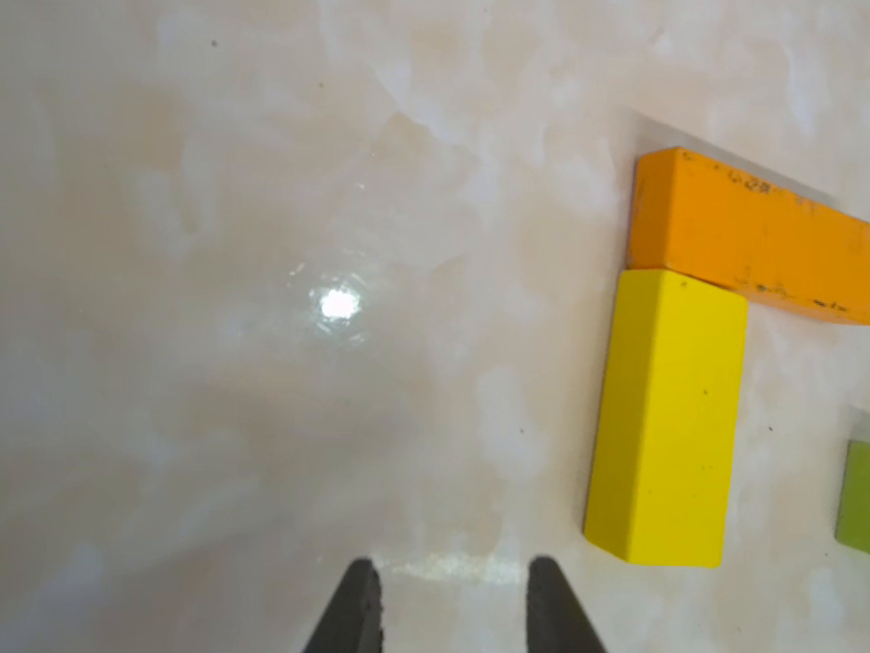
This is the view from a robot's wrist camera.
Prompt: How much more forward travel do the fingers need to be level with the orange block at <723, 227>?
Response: 0.071 m

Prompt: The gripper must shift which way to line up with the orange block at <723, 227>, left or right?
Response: right

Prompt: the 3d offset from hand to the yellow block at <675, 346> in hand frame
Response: right: 0.049 m, then up: 0.010 m, then forward: 0.051 m

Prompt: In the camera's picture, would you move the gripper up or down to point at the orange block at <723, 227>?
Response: up

